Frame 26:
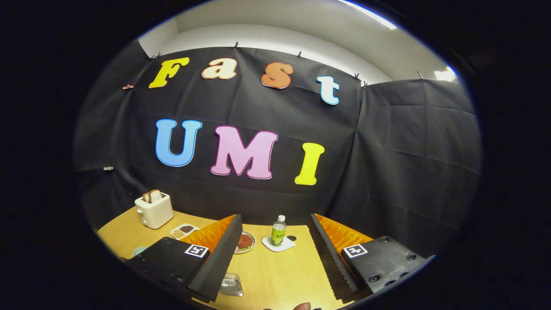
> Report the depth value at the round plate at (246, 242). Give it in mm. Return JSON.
{"value_mm": 526}
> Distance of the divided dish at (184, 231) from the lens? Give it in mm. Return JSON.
{"value_mm": 508}
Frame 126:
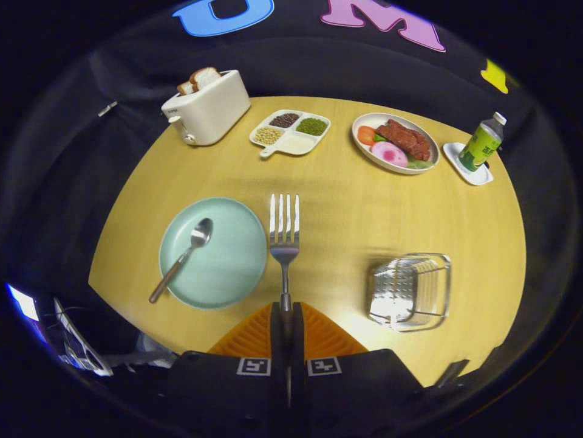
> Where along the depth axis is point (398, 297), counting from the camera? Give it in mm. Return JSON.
{"value_mm": 243}
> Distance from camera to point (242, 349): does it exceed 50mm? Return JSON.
{"value": true}
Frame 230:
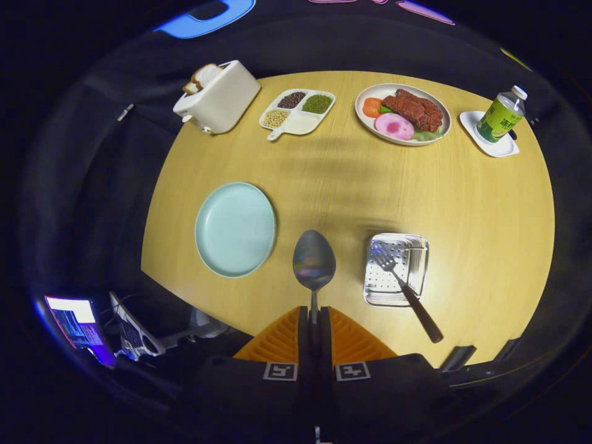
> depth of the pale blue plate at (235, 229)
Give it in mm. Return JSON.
{"value_mm": 409}
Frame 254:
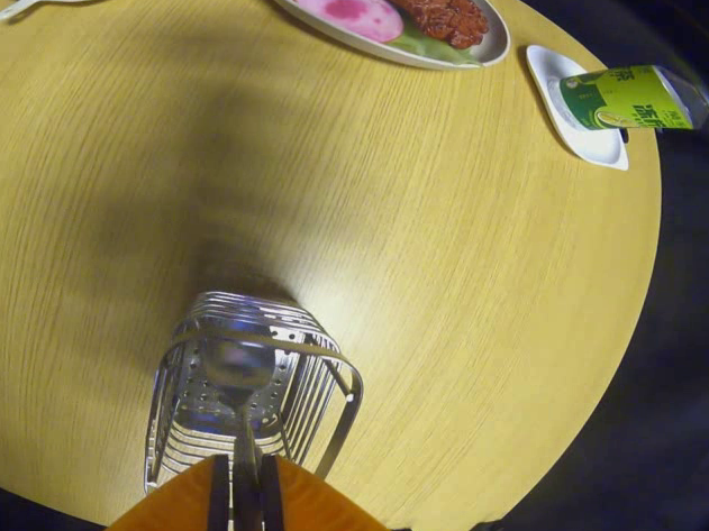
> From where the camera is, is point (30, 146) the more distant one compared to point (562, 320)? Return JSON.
{"value": false}
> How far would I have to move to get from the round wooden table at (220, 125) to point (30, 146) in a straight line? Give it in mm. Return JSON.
{"value_mm": 128}
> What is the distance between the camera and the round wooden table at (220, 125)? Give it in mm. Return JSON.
{"value_mm": 198}
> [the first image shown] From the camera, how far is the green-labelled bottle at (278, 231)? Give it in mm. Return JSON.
{"value_mm": 525}
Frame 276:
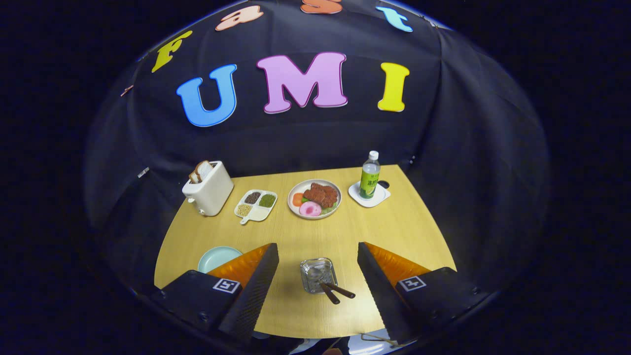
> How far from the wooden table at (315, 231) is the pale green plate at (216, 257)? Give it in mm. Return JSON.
{"value_mm": 360}
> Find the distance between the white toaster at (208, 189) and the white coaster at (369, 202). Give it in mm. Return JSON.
{"value_mm": 628}
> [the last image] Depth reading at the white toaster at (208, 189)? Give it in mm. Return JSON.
{"value_mm": 530}
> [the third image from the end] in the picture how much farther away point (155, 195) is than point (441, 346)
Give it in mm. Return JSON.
{"value_mm": 354}
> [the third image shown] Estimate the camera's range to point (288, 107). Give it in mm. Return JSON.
{"value_mm": 421}
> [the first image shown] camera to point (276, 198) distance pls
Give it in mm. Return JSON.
{"value_mm": 879}
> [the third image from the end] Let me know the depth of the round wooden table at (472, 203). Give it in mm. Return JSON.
{"value_mm": 255}
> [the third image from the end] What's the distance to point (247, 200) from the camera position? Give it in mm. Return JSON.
{"value_mm": 404}
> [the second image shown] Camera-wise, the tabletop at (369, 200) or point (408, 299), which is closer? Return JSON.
{"value": "point (408, 299)"}
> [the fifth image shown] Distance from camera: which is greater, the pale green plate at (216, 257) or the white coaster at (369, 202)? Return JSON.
{"value": "white coaster"}
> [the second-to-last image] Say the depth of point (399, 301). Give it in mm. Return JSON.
{"value_mm": 241}
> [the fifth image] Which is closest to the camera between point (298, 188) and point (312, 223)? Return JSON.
{"value": "point (312, 223)"}
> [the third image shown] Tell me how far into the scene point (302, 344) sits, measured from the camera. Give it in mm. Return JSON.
{"value_mm": 87}
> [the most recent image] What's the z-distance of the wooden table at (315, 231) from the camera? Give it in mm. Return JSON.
{"value_mm": 499}
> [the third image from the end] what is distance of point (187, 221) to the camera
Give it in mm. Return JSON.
{"value_mm": 481}
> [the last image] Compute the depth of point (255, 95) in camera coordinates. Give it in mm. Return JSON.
{"value_mm": 554}
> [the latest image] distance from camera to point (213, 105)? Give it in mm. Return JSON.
{"value_mm": 537}
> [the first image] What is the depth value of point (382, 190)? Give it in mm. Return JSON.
{"value_mm": 663}
